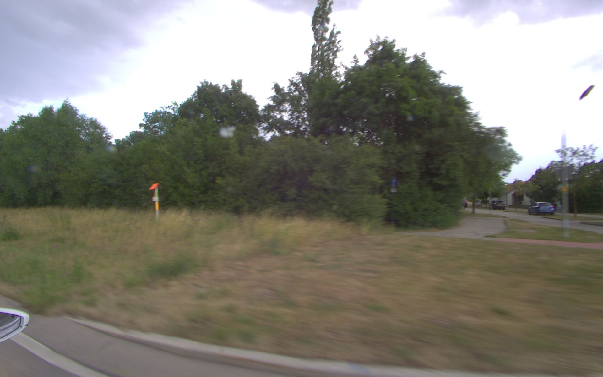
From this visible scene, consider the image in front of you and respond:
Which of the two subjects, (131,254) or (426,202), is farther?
(426,202)

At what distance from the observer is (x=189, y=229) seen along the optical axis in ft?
31.5

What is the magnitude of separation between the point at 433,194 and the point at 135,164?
1958 centimetres

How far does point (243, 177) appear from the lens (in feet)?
55.6

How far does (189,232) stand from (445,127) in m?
16.4

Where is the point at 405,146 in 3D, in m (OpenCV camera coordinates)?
(6.87, -3.01, 20.40)

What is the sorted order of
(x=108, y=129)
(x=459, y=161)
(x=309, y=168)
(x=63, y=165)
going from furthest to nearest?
(x=108, y=129)
(x=63, y=165)
(x=459, y=161)
(x=309, y=168)

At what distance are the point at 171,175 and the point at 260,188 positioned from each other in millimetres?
5649

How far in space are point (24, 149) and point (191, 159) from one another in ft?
61.1

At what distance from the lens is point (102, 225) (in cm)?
1256

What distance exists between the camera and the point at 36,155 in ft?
88.8

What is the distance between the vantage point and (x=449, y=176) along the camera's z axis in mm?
17696

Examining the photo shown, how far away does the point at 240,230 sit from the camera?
9.76 metres

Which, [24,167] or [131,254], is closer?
[131,254]

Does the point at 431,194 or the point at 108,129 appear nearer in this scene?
the point at 431,194

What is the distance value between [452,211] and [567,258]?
1201 centimetres

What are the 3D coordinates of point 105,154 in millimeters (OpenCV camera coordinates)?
(-15454, -3036, 24215)

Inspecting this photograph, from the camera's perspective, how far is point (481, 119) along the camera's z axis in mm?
17091

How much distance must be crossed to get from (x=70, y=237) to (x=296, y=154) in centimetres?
907

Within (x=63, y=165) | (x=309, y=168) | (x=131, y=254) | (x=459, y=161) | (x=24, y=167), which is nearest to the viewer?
(x=131, y=254)

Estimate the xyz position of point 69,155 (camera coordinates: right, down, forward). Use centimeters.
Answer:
(-2264, -366, 3001)

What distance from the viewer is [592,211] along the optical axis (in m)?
35.9

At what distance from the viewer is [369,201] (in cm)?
1329
